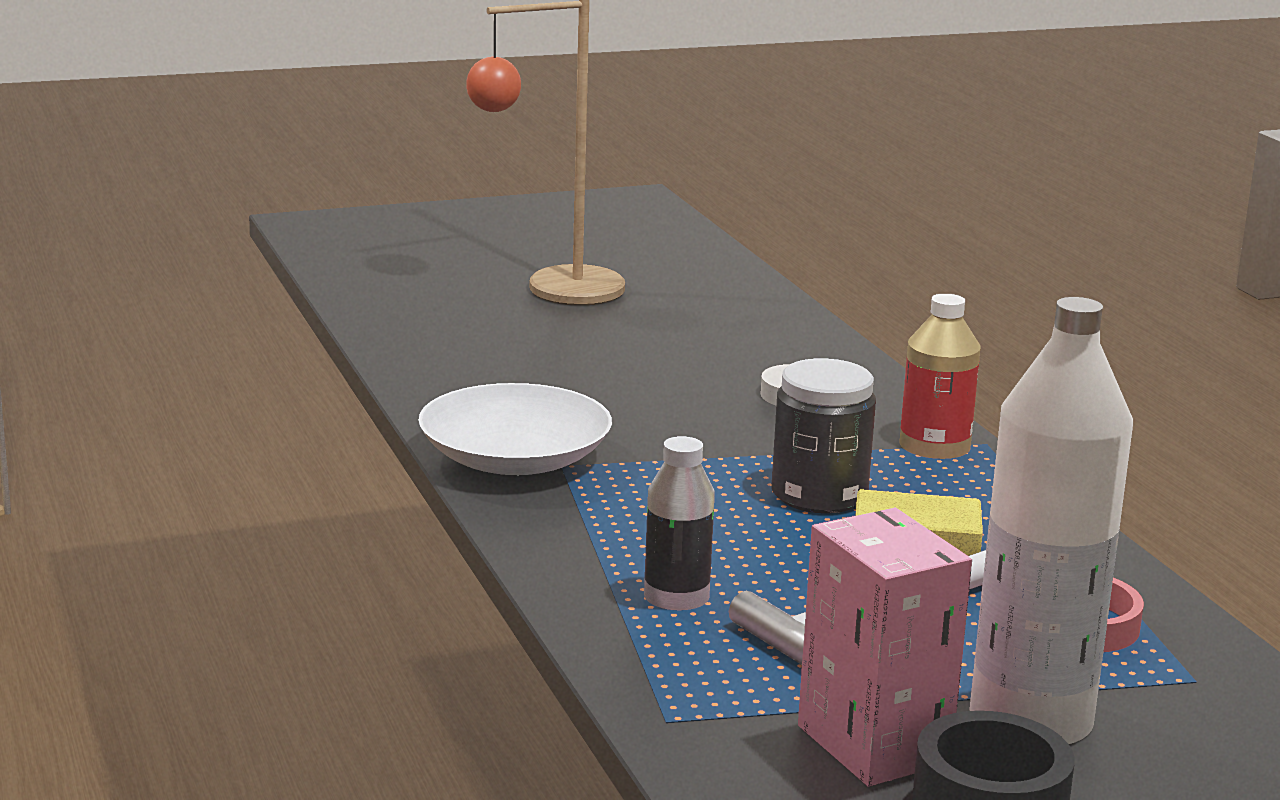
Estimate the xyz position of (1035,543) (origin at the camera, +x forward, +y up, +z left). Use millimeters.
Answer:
(1428, -96, -265)

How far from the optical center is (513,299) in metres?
2.312

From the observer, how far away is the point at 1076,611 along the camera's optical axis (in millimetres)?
1444

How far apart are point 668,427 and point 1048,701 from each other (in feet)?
2.007

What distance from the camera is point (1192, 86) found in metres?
6.252

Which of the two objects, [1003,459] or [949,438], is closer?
[1003,459]

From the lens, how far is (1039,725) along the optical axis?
4.648 ft

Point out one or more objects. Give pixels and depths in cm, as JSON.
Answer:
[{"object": "bottle", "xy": [1054, 531], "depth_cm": 142.1}]

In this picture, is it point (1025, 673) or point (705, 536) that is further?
point (705, 536)

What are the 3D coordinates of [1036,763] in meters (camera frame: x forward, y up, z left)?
(1.412, -0.241, -0.263)

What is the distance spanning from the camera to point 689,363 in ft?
7.055

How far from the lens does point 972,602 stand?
5.516 ft

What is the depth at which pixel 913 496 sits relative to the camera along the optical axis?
1792 millimetres

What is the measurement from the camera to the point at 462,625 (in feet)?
9.926

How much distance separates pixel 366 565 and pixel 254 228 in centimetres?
79.4

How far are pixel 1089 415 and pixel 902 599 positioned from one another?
0.569 feet

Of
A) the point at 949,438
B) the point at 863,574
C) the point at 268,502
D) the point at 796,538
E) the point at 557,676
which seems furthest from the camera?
the point at 268,502

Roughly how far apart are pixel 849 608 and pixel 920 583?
0.181 feet
